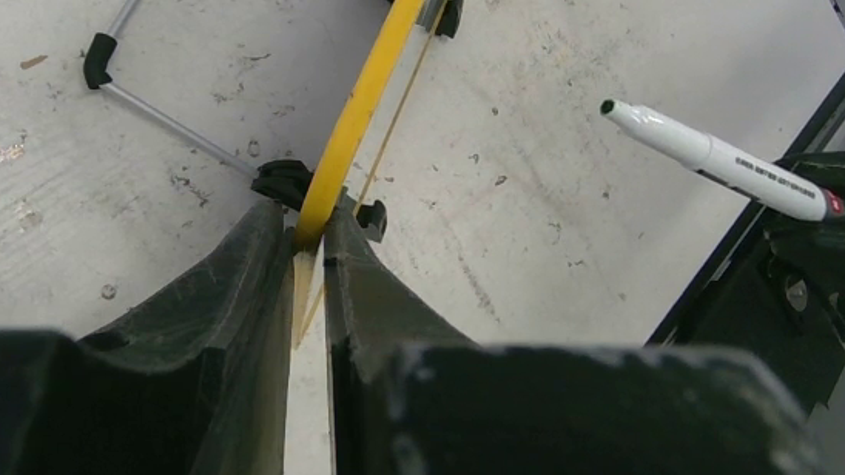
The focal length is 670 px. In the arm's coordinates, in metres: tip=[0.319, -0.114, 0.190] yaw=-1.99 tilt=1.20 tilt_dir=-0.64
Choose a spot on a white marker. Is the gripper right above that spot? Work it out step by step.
White marker: pixel (705, 154)
Where the gripper would land: (127, 264)
Offset right in the picture ~ 0.086 m
Offset up in the picture ~ 0.015 m
Picture right, in the arm's axes = (cos(yaw), sin(yaw)) = (cos(-1.99), sin(-1.99)) = (-0.407, -0.913)
Picture up, in the arm's axes = (-sin(yaw), cos(yaw)) = (0.913, -0.407)
Move = offset right * picture right + offset up * picture up = 0.086 * (-0.407, -0.913) + 0.015 * (0.913, -0.407) = (-0.021, -0.085) m
New position = tip + move = (0.319, -0.114) + (-0.021, -0.085) = (0.298, -0.199) m
Distance to move = sqrt((-0.021)**2 + (-0.085)**2) = 0.088 m
Lined up (within 0.02 m)? 0.088 >= 0.02, so no
